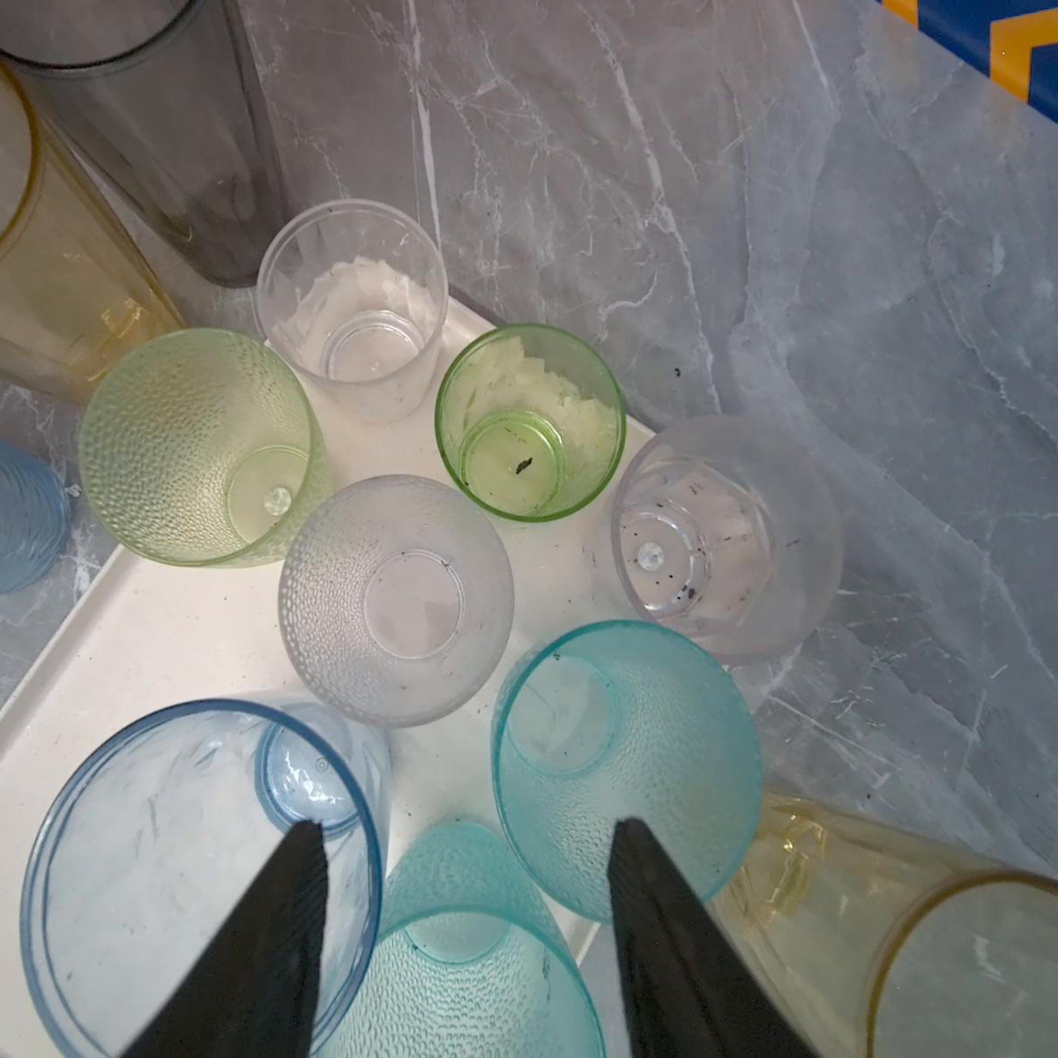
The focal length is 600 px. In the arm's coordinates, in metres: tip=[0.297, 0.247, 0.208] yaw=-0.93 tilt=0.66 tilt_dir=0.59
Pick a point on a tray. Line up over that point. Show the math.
Tray: pixel (166, 637)
Spot straight below the gripper: (457, 707)
Gap right in the image ≈ -0.137 m
Gap up in the image ≈ 0.032 m
Image right, in the arm's axes = (cos(yaw), sin(yaw)) = (cos(-0.93), sin(-0.93)) = (0.598, -0.802)
Image up, in the arm's axes = (-sin(yaw), cos(yaw)) = (0.802, 0.598)
Move = gap right × image right + gap up × image up = -0.137 × (0.598, -0.802) + 0.032 × (0.802, 0.598) = (-0.056, 0.129) m
New position = tip + move = (0.297, 0.247) + (-0.056, 0.129) = (0.241, 0.376) m
Length of the move = √((-0.056)² + 0.129²) = 0.141 m
Lined up before moving (within 0.02 m)? 0.141 ≥ 0.02, so no
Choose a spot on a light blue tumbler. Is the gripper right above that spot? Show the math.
Light blue tumbler: pixel (624, 733)
Spot straight below the gripper: (457, 707)
Gap right in the image ≈ 0.049 m
Gap up in the image ≈ 0.005 m (measured parallel to the ground, though from here the point appears below the landing spot)
Image right, in the arm's axes = (cos(yaw), sin(yaw)) = (cos(-0.93), sin(-0.93)) = (0.598, -0.802)
Image up, in the arm's axes = (-sin(yaw), cos(yaw)) = (0.802, 0.598)
Move = gap right × image right + gap up × image up = 0.049 × (0.598, -0.802) + 0.005 × (0.802, 0.598) = (0.033, -0.036) m
New position = tip + move = (0.297, 0.247) + (0.033, -0.036) = (0.330, 0.211) m
Length of the move = √(0.033² + (-0.036)²) = 0.049 m
Lined up (within 0.02 m)? 0.049 ≥ 0.02, so no
